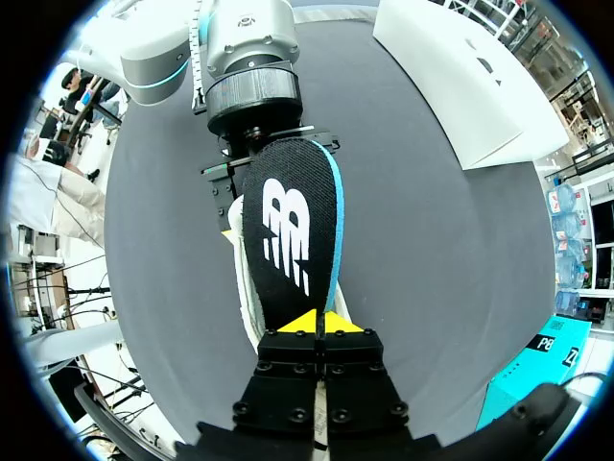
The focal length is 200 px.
Prompt: Give an estimate of the distance between the surface at column 375, row 342 and the surface at column 444, row 376. Measure in m. No need to be exact. Use a full sentence.
Response: The actual distance between the surface at column 375, row 342 and the surface at column 444, row 376 is close to 0.27 m.

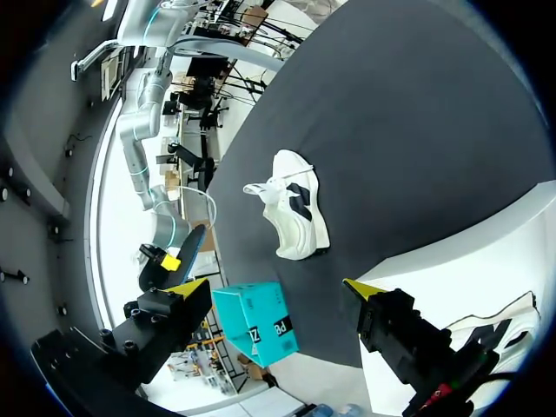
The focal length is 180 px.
Prompt: Give an estimate of the distance between the surface at column 129, row 185 and the surface at column 327, row 218. Measure in m. No need to be exact. Use a full sentence.
Response: The actual distance between the surface at column 129, row 185 and the surface at column 327, row 218 is close to 3.81 m.

